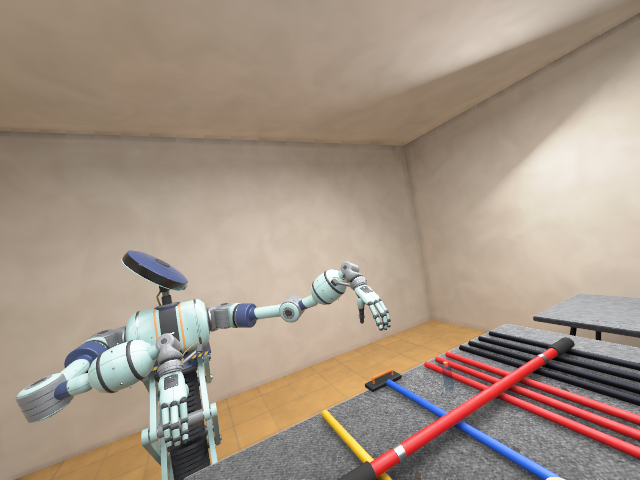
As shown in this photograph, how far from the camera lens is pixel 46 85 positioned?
166.6 centimetres

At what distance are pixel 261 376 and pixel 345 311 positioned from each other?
118.2 cm

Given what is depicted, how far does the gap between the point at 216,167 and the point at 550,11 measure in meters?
2.86

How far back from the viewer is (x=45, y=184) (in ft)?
7.03

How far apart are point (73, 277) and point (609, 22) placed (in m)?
4.54

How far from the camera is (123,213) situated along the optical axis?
235.4 cm

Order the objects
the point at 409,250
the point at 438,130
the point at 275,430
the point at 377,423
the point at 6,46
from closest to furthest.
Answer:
the point at 377,423 < the point at 6,46 < the point at 275,430 < the point at 438,130 < the point at 409,250

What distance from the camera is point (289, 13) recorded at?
143.1 centimetres

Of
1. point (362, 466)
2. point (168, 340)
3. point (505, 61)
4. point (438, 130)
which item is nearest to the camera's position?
point (362, 466)

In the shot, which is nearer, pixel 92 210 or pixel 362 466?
pixel 362 466

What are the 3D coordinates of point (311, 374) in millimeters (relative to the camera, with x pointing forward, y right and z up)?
(2797, -90, -1422)

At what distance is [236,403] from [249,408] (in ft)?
0.63

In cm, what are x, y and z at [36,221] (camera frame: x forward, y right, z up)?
(209.9, -224.9, 14.7)

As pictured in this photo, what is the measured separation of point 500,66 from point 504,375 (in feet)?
8.20

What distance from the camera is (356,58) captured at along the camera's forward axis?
1.87m

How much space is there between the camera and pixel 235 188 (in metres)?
2.80

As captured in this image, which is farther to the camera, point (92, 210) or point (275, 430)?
point (92, 210)

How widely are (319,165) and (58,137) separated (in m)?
2.42

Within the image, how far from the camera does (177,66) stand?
1.68 meters

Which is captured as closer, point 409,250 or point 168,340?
point 168,340

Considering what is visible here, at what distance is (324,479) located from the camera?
0.70 m

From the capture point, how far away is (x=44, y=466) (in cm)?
200.0

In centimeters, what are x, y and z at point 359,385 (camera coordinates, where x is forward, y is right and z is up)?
(244.2, 36.5, -134.3)
